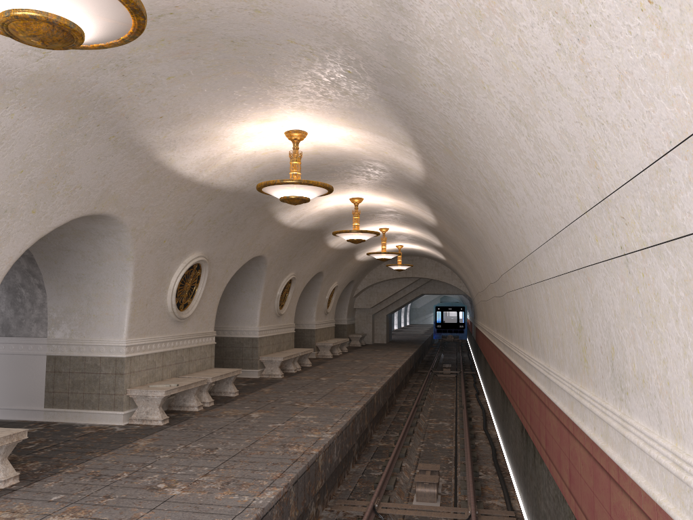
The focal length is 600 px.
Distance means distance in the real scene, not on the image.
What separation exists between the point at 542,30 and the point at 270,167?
24.1 feet

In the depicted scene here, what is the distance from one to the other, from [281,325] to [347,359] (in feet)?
14.0

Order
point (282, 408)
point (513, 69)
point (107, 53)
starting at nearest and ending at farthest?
point (513, 69), point (107, 53), point (282, 408)

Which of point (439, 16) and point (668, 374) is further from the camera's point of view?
point (439, 16)

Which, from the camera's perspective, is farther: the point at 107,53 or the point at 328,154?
the point at 328,154

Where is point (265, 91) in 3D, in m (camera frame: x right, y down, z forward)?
(-0.86, -1.79, 6.39)

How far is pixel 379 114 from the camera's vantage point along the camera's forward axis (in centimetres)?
623

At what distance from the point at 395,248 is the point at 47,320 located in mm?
15551

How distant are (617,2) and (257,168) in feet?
25.8

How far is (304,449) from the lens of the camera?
7291mm

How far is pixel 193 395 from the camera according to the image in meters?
9.99

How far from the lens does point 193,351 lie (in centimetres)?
1105

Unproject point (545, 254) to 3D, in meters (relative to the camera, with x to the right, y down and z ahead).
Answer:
(1.44, -0.04, 4.35)

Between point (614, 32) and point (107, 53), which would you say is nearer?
point (614, 32)

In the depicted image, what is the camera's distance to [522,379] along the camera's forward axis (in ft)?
24.6

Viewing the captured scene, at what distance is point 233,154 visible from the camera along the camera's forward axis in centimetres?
829

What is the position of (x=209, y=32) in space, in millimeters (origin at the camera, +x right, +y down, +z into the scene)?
(-1147, -1900, 5023)

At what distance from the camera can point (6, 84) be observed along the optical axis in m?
4.88

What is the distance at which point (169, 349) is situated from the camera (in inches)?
398

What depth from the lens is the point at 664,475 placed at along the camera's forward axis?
7.61 feet

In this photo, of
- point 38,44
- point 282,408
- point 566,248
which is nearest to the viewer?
point 38,44

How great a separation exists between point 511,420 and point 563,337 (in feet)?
20.5

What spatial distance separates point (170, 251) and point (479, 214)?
494 centimetres
